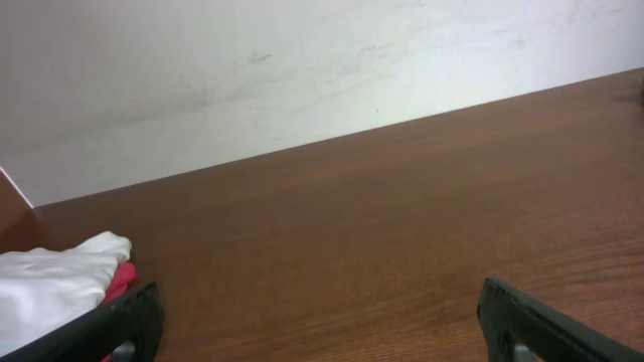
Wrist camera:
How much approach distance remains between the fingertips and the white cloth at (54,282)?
15.8 centimetres more.
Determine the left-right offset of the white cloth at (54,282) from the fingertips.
It's 25.0 centimetres to the left.
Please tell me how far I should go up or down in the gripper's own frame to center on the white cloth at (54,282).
Shift 14.5 centimetres down.
